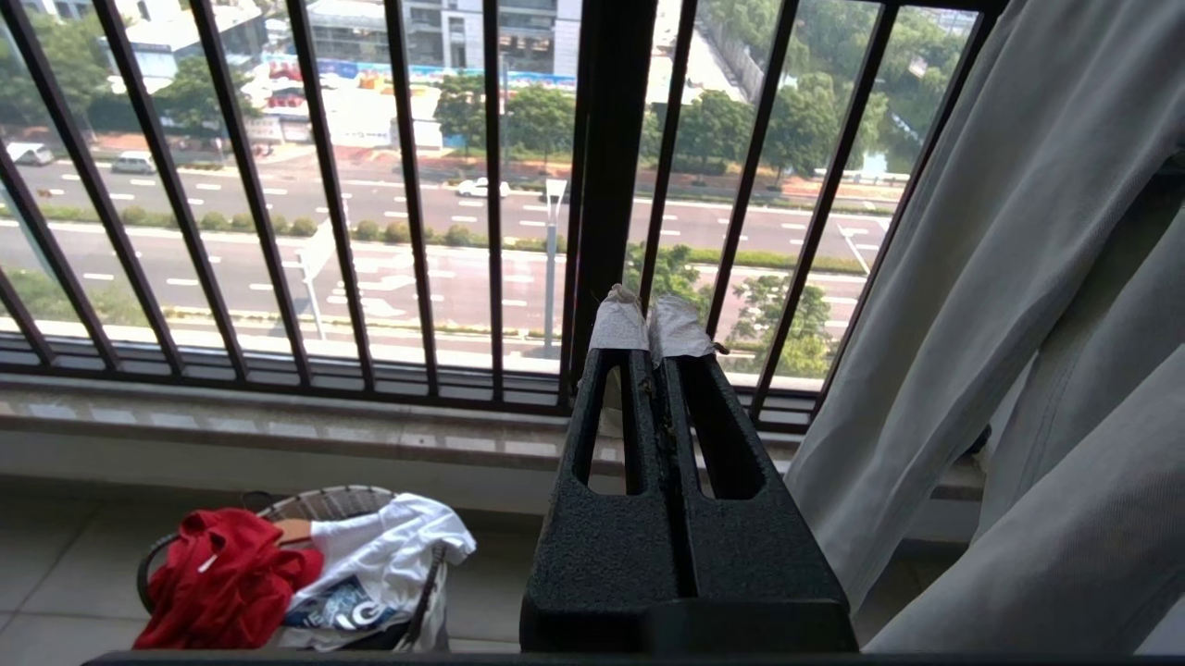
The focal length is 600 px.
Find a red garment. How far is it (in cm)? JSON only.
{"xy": [222, 579], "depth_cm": 76.6}
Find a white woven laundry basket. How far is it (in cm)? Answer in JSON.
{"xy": [319, 505], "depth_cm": 98.8}
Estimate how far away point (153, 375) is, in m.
1.170
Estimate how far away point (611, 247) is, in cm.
100.5
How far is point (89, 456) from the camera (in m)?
1.213
